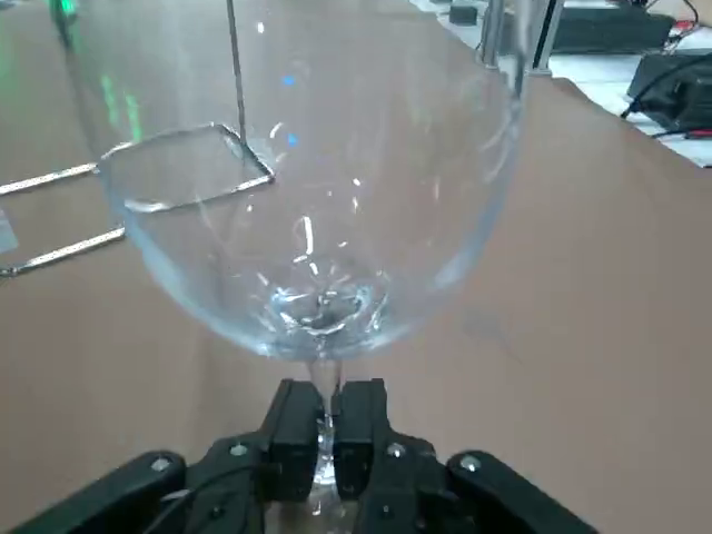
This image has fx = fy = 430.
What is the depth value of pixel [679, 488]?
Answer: Its depth is about 17.7cm.
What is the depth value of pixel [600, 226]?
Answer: Its depth is about 32.9cm.
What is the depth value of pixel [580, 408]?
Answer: Its depth is about 20.5cm.
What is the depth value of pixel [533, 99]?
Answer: Its depth is about 55.4cm.
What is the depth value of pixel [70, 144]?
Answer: Its depth is about 41.3cm.
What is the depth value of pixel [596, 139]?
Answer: Its depth is about 46.0cm.
